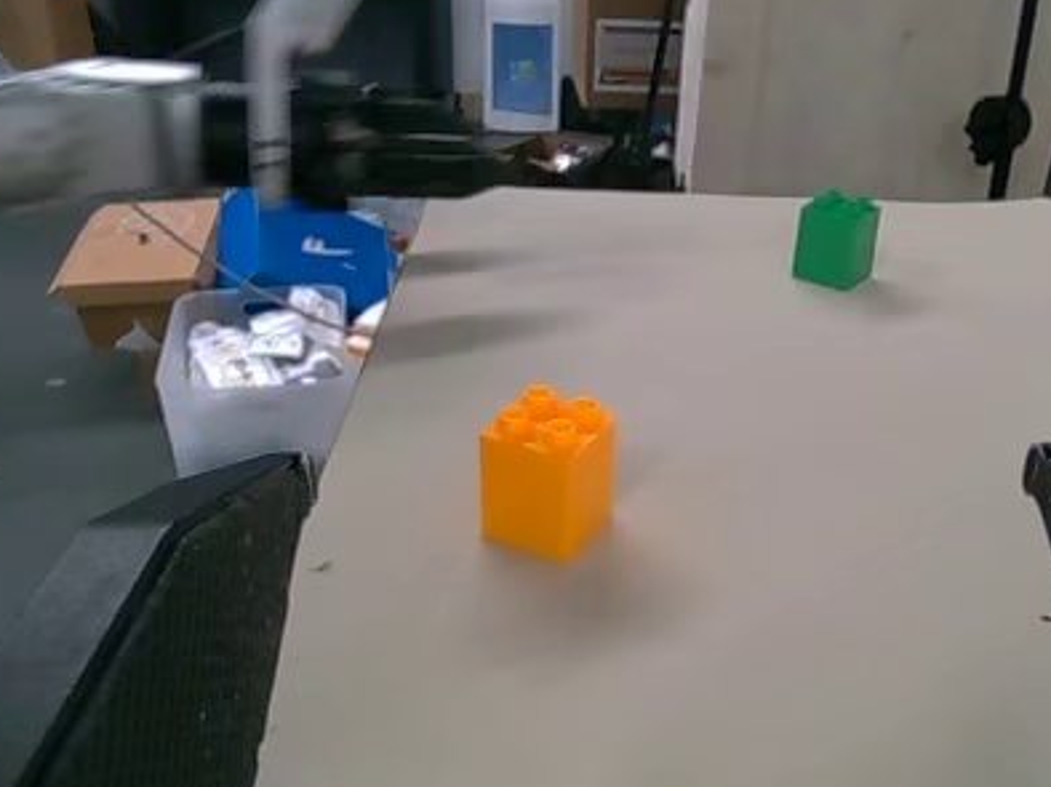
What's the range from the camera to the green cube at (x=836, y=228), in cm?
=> 54.1
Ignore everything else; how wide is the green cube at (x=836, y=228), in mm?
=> 42
